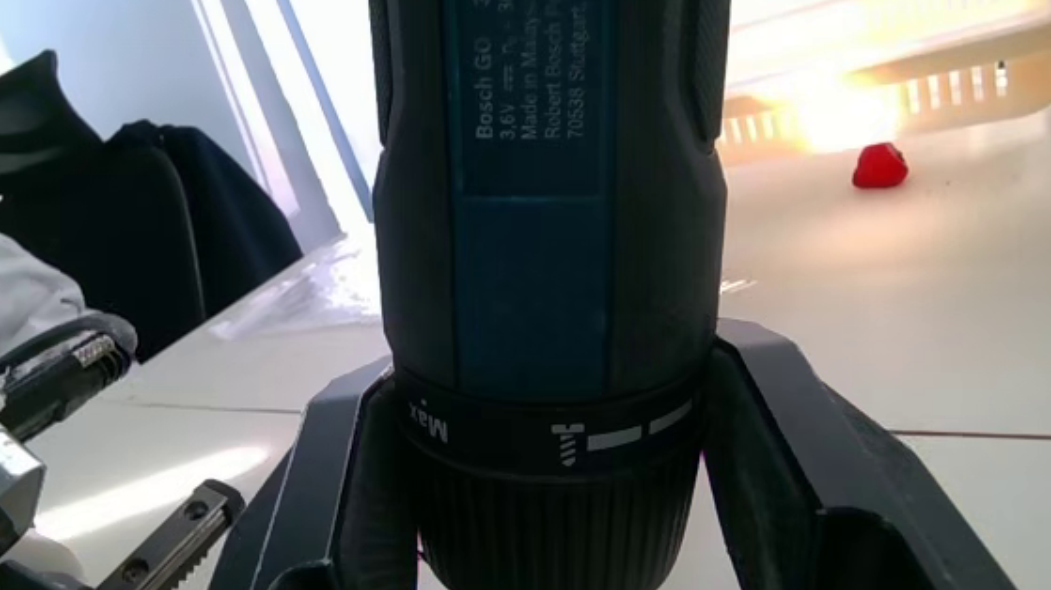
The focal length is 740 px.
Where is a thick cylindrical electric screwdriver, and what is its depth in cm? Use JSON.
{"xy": [549, 10], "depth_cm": 6.1}
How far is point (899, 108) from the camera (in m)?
0.39
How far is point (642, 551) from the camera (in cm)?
8.4
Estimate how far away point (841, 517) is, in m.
0.06
